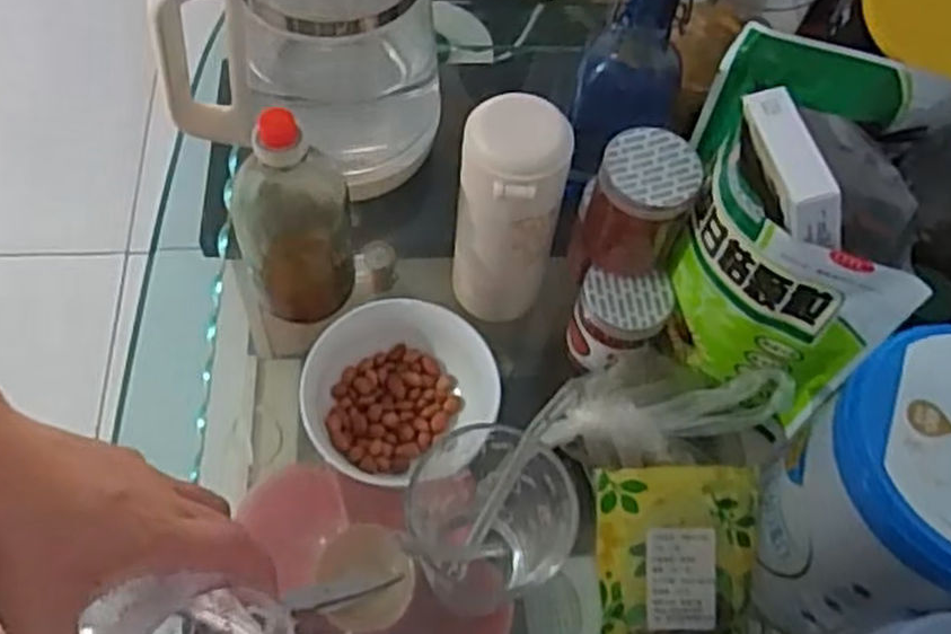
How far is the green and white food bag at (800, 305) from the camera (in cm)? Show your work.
Opposite edges: (718, 149), (924, 303)
Real size: about 15.1 cm
Size in the image = sqrt((924 - 718)^2 + (303 - 149)^2) = 257 px
Focal length: about 890 px
Distance from the camera = focal length * real size / size in the image = 890 * 15.1 / 257 = 52.3 cm
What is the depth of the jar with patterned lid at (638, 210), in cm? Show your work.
Opposite edges: (650, 127), (577, 276)
Real size: about 10.4 cm
Size in the image = sqrt((650 - 577)^2 + (276 - 127)^2) = 166 px
Distance from the camera = focal length * real size / size in the image = 890 * 10.4 / 166 = 55.8 cm
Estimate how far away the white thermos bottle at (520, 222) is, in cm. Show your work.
Opposite edges: (526, 92), (488, 322)
Real size: about 15.1 cm
Size in the image = sqrt((526 - 488)^2 + (322 - 92)^2) = 233 px
Distance from the camera = focal length * real size / size in the image = 890 * 15.1 / 233 = 57.7 cm
